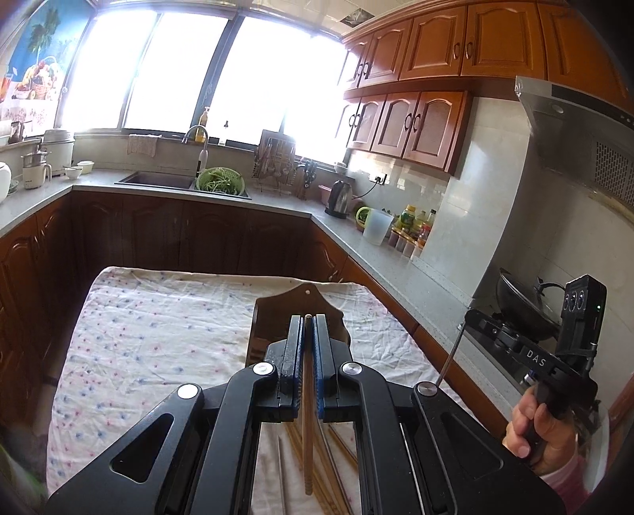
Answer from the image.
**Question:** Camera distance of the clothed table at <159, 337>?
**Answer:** 0.388 meters

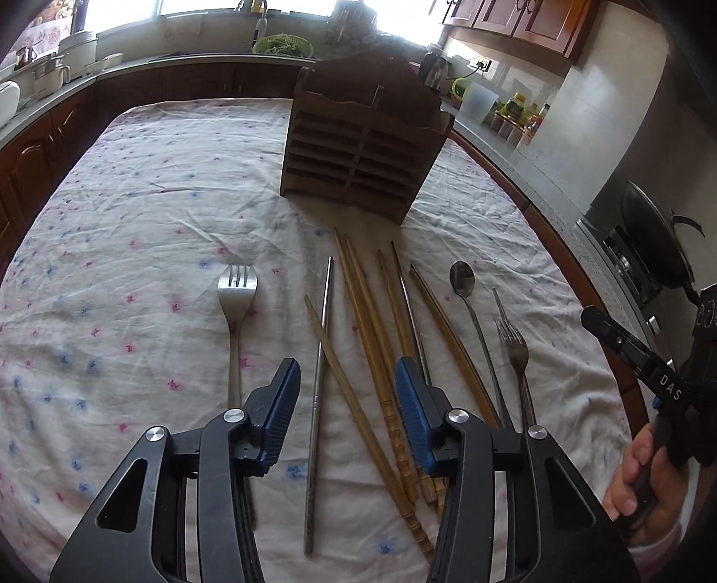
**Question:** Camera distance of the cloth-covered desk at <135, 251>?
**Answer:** 0.184 meters

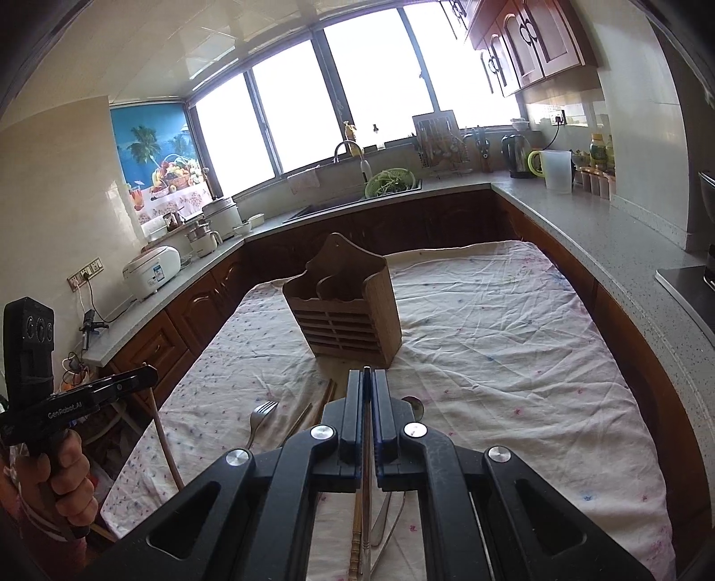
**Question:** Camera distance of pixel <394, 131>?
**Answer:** 1.667 meters

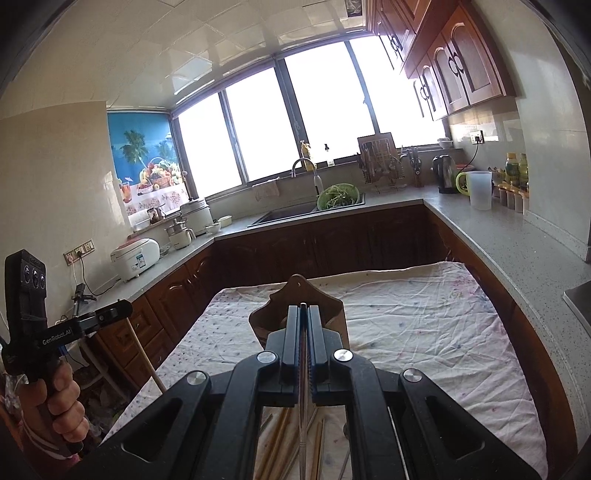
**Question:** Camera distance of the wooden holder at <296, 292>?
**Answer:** 0.373 meters

